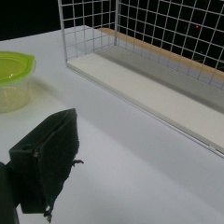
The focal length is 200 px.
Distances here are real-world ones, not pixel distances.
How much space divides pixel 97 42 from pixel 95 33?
0.272 ft

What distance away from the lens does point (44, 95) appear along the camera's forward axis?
1.204 feet

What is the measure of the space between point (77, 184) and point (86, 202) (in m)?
0.03

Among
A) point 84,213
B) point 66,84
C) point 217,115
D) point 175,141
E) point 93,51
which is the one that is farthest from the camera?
point 93,51

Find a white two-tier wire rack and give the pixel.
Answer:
(218, 70)

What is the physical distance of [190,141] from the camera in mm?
289

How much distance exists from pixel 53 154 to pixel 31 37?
57.6cm

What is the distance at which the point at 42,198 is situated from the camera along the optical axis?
7.1cm

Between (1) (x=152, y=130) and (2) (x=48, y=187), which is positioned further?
(1) (x=152, y=130)

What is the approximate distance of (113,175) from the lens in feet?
0.80

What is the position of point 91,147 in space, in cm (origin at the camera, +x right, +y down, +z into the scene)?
(-2.6, 4.8, 27.7)

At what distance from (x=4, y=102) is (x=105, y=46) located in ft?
1.03

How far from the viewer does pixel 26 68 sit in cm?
31.5

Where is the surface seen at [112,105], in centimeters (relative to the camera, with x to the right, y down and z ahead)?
(0.2, -1.2, 35.3)

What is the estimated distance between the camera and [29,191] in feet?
0.23

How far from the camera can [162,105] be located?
0.33m

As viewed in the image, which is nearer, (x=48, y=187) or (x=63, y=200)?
(x=48, y=187)

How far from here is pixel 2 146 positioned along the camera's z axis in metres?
0.28
